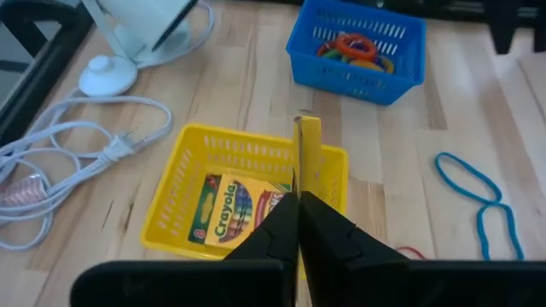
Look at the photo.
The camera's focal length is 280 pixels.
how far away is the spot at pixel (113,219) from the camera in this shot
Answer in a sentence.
The depth at the spot at pixel (113,219) is 10.5 in.

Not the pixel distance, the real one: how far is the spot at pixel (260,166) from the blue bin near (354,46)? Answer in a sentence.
The blue bin near (354,46) lies at a distance from the spot at pixel (260,166) of about 8.1 in.

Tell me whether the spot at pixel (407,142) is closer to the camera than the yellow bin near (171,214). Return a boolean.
false

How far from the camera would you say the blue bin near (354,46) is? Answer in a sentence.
The camera sees the blue bin near (354,46) at a depth of 13.9 in.

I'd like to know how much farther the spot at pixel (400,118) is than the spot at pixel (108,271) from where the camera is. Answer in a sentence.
Relative to the spot at pixel (108,271), the spot at pixel (400,118) is further back by 12.1 in.

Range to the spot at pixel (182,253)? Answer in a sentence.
The spot at pixel (182,253) sits 8.2 in from the camera.

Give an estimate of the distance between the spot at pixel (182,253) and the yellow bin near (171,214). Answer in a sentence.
The spot at pixel (182,253) and the yellow bin near (171,214) sit about 1.8 in from each other.

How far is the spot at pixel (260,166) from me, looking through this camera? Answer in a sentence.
The camera sees the spot at pixel (260,166) at a depth of 10.9 in.

